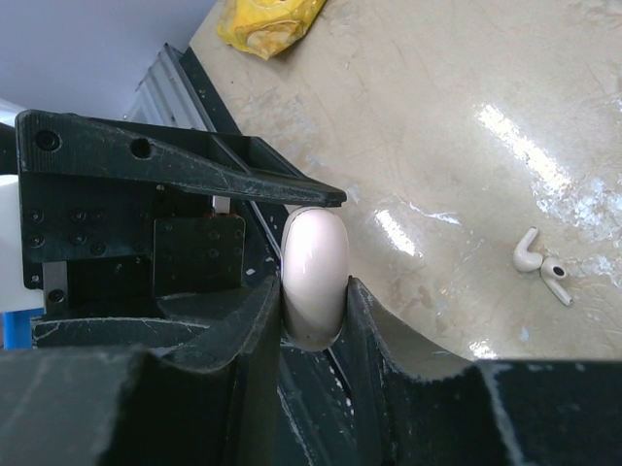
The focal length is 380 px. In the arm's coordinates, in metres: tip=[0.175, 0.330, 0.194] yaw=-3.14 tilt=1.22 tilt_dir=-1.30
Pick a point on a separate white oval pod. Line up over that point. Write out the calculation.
Separate white oval pod: pixel (314, 245)
Going straight down, the gripper lands at: (454, 310)
Error right in the picture ≈ 0.014 m, ignoring height (the point only appears left of the landing spot because of the viewpoint)
Error up in the picture ≈ 0.010 m
Picture right, in the arm's axes = (cos(yaw), sin(yaw)) = (cos(-3.14), sin(-3.14)) = (-1.000, -0.002)
Picture up, in the arm's axes = (-sin(yaw), cos(yaw)) = (0.002, -1.000)
Move = error right × picture right + error up × picture up = 0.014 × (-1.000, -0.002) + 0.010 × (0.002, -1.000) = (-0.014, -0.010) m
Goal = tip + move = (0.175, 0.330) + (-0.014, -0.010) = (0.161, 0.320) m
Length of the move = √((-0.014)² + (-0.010)²) = 0.017 m
Already lined up (within 0.02 m)? 0.017 < 0.02, so yes
